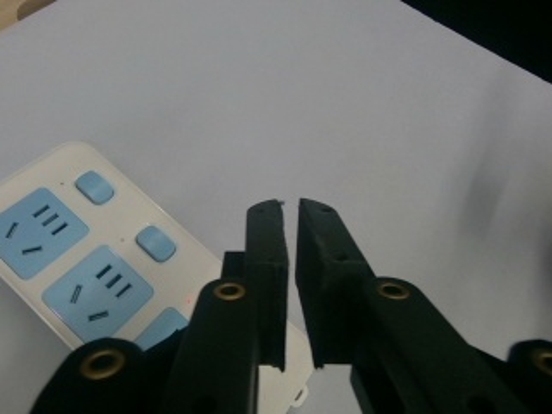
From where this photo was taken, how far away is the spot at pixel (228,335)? 59 millimetres
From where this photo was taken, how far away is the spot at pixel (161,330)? 157 millimetres
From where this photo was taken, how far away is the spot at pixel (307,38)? 323 millimetres
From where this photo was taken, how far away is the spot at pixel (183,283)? 169 millimetres
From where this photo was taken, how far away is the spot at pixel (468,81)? 357 millimetres
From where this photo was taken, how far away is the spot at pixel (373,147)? 285 millimetres
